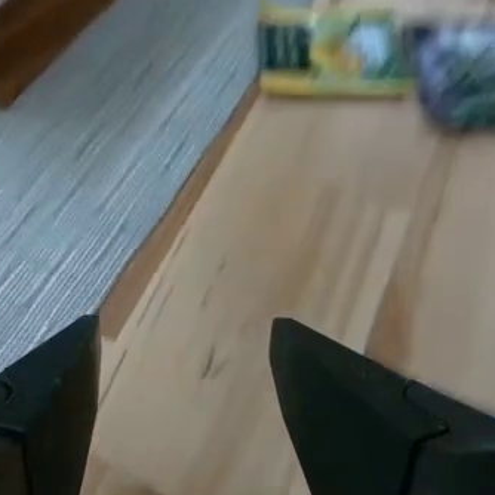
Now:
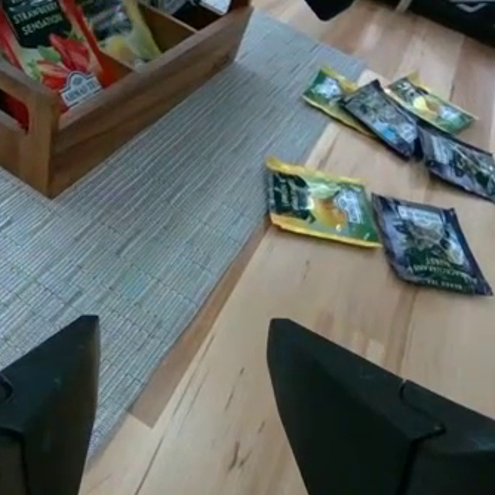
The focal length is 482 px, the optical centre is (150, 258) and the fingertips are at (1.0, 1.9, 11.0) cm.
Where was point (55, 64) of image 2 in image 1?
out of view
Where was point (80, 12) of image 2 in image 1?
out of view
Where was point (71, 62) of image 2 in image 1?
out of view
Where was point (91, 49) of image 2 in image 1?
out of view
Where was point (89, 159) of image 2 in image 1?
[42, 54]
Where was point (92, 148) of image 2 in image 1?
[41, 40]
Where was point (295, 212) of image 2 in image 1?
[293, 68]
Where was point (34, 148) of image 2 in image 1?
out of view
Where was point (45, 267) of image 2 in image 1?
out of view
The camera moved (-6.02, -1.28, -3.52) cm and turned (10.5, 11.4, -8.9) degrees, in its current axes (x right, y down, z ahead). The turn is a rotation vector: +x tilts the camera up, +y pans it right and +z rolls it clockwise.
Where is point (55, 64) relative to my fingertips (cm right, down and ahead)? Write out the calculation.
In image 1: out of view, so can't triangulate
Estimated depth ≈ 27.2 cm
Right of the camera ≈ -5.4 cm
Down from the camera ≈ -11.1 cm
Offset = (right, down, depth) - fingertips = (-5.4, -11.1, 27.2) - (1.0, 1.9, 11.0) = (-6.4, -13.0, 16.2) cm
Would the fingertips close on that exact spot? no
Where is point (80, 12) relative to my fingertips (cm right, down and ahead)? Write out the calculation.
In image 1: out of view, so can't triangulate
Estimated depth ≈ 29.5 cm
Right of the camera = (x - centre x) × depth / focal length = (80 - 150) × 29.5 / 482 = -4.3 cm
Down from the camera = (y - centre y) × depth / focal length = (12 - 258) × 29.5 / 482 = -15.1 cm
Offset = (right, down, depth) - fingertips = (-4.3, -15.1, 29.5) - (1.0, 1.9, 11.0) = (-5.3, -17.0, 18.5) cm
Would the fingertips close on that exact spot? no
